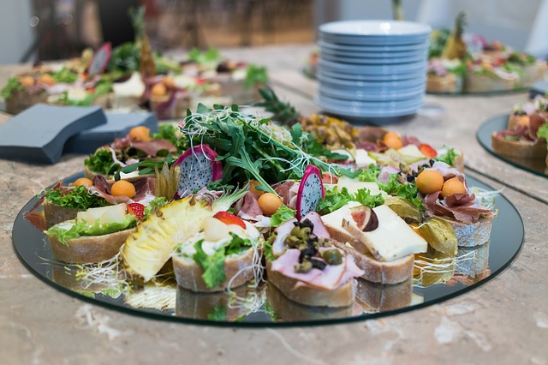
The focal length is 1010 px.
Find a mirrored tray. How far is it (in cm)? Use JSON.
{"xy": [270, 296], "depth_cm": 72.1}
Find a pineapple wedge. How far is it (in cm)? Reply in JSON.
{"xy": [169, 232], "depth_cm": 76.6}
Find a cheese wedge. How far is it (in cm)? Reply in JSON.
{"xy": [378, 238], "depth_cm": 75.9}
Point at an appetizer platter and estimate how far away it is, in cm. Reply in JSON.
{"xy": [266, 224], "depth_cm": 78.8}
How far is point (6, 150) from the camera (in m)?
1.054
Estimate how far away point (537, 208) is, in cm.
89.6
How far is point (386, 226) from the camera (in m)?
0.771
